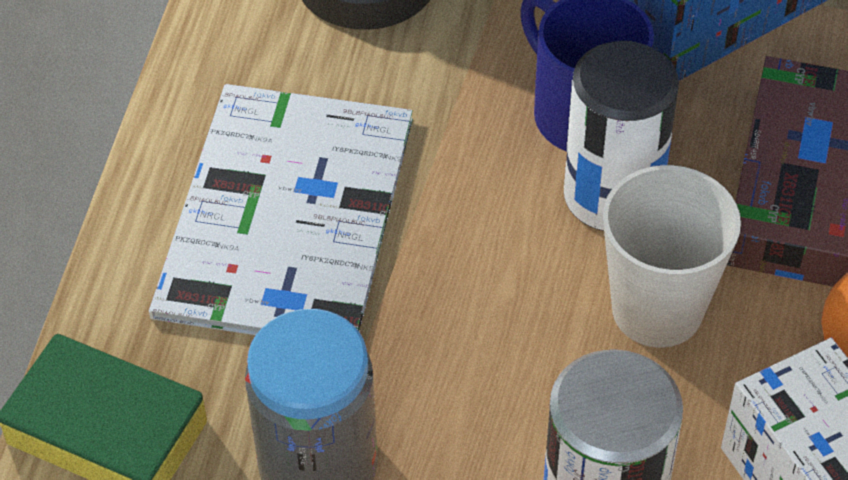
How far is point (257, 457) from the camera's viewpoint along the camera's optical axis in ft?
3.741

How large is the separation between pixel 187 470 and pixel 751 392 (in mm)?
343

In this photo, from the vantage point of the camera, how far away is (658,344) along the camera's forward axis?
1219 millimetres

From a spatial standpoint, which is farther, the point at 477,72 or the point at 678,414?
the point at 477,72

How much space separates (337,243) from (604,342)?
7.37 inches

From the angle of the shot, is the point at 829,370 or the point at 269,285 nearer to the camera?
the point at 829,370

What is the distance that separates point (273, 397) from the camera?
1.061 metres

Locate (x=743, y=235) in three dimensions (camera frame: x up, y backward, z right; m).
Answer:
(0.003, -1.231, 0.205)

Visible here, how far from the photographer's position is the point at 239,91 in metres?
1.344

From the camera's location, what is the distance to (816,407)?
1.107 meters

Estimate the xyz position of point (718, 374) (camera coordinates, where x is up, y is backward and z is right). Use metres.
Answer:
(-0.085, -1.210, 0.185)

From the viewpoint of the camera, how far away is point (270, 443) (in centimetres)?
109.7

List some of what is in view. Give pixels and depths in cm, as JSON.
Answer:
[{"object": "jar", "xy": [312, 399], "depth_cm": 105.9}, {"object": "can", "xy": [616, 122], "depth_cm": 118.5}]

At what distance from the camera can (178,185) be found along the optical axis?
1.307 metres

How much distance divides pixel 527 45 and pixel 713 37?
13.3cm

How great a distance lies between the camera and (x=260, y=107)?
1335mm

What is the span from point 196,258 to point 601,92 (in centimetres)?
28.7

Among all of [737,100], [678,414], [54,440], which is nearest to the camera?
[678,414]
